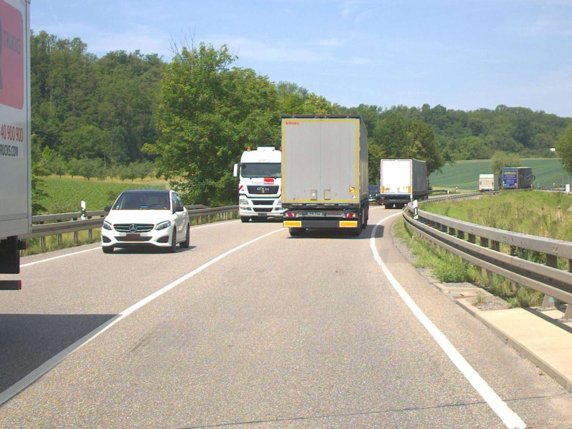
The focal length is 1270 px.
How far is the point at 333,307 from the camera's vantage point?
1694cm

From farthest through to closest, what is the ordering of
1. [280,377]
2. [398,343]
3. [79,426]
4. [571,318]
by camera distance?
[571,318] → [398,343] → [280,377] → [79,426]

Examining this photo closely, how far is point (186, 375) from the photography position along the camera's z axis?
35.3ft

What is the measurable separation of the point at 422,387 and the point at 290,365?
5.25ft

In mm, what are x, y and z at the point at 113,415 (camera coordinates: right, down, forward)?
(-1202, 1389, 8835)

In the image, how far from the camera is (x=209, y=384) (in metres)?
10.3

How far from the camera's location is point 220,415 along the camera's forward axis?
896cm

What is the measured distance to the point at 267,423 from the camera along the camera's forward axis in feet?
27.9

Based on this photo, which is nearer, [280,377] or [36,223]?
[280,377]

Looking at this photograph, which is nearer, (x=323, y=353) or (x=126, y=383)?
(x=126, y=383)

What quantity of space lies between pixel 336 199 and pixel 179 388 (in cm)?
2996

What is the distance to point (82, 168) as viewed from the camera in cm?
3998

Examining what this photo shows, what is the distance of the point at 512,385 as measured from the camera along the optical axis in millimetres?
10255

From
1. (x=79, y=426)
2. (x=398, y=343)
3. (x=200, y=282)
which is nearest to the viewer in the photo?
(x=79, y=426)

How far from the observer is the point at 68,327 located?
14358 millimetres

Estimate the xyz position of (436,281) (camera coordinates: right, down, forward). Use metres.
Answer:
(2.66, 1.18, 22.42)

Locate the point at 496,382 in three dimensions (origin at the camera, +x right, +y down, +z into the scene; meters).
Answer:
(1.71, 1.35, 10.28)

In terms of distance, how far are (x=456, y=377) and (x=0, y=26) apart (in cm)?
520

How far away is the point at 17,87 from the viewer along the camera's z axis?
12.4 meters

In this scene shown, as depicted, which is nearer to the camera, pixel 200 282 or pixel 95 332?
pixel 95 332

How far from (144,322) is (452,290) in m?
6.31

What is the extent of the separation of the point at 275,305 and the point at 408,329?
3457mm

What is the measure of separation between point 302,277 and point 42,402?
535 inches
